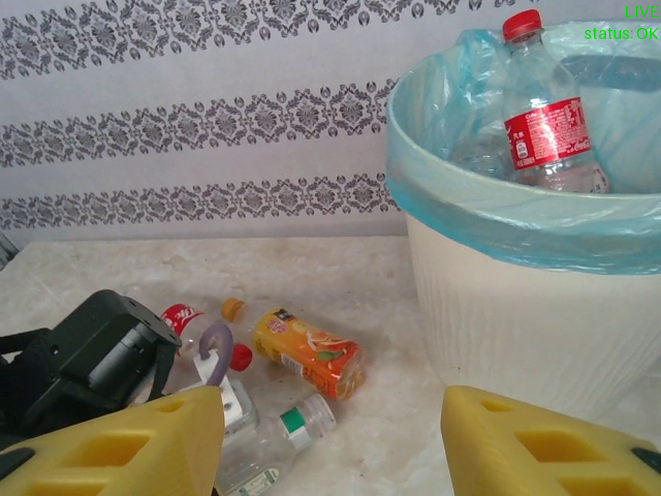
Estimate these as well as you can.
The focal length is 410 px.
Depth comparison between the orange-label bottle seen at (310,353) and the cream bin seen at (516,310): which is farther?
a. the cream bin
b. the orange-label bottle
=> b.
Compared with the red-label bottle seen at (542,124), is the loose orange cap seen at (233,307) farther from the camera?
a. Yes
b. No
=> a.
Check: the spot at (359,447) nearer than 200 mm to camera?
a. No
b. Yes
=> a.
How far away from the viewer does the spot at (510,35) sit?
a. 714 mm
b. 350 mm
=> b.
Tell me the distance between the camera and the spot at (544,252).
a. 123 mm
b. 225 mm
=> b.
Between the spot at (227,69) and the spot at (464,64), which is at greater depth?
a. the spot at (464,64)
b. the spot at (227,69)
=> b.
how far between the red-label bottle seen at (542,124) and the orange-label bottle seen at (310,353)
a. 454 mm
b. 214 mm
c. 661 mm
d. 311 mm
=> d.
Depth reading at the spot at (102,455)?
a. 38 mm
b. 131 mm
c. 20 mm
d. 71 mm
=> d.
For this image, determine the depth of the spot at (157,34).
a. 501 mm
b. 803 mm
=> a.
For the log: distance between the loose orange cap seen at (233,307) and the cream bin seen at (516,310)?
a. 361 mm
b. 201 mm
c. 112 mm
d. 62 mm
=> a.
